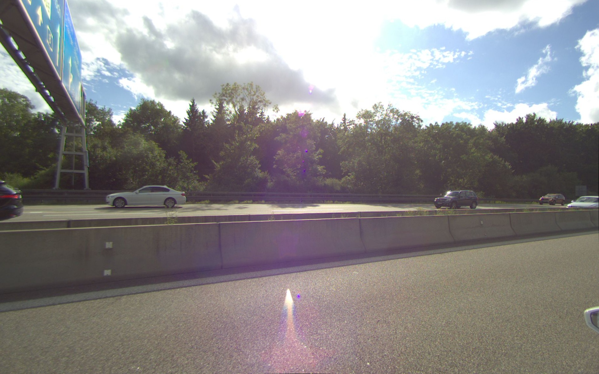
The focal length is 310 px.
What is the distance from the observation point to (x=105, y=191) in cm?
2400

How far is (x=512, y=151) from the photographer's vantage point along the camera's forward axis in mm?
73244

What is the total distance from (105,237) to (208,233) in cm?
164

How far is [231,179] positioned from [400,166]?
2541 centimetres

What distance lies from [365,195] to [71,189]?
3240 centimetres

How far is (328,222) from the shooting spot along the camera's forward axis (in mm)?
7211

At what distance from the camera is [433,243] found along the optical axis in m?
8.72

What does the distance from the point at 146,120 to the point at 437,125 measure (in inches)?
2040

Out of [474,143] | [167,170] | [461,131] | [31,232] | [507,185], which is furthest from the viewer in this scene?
[507,185]

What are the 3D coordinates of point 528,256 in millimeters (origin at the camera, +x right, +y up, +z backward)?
(5348, -1516, -7236)

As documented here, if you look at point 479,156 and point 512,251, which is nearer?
point 512,251

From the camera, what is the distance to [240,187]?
35.1m

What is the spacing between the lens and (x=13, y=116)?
40.0m

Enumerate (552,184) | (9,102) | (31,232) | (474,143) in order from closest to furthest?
(31,232) → (9,102) → (474,143) → (552,184)

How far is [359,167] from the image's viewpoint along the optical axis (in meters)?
44.3

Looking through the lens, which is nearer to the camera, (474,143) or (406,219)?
(406,219)

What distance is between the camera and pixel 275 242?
6.47m

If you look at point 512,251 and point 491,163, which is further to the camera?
point 491,163

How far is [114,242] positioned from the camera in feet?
16.5

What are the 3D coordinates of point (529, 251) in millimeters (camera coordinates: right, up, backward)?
(5738, -1494, -7729)

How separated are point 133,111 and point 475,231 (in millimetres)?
60510

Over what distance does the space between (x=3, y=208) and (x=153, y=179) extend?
2189 cm

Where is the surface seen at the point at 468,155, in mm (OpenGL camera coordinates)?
(29802, 5720, -54883)
